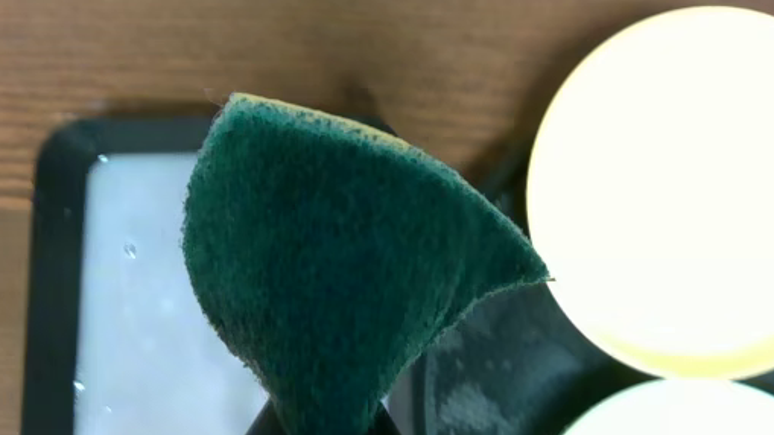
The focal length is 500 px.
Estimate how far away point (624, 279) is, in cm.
26.6
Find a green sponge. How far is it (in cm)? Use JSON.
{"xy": [347, 245], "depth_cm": 6.7}
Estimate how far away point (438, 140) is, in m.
0.286
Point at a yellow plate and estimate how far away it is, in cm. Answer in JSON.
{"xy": [665, 195], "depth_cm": 26.8}
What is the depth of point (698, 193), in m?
0.268
